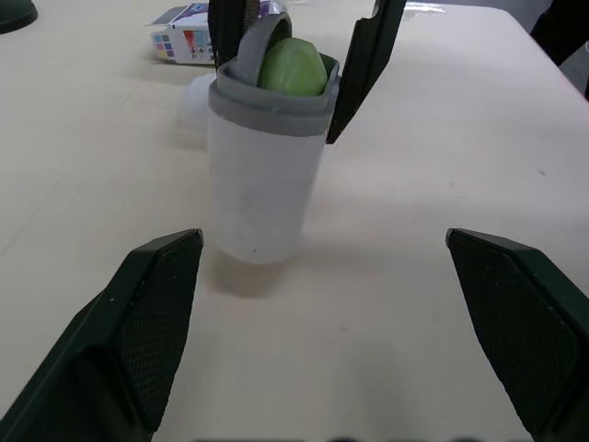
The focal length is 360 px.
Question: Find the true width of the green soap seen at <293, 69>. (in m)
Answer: 0.023 m

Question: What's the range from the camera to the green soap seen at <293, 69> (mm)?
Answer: 124 mm

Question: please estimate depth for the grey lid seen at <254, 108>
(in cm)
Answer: 11.8 cm

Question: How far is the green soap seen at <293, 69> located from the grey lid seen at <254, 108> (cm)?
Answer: 2.1 cm

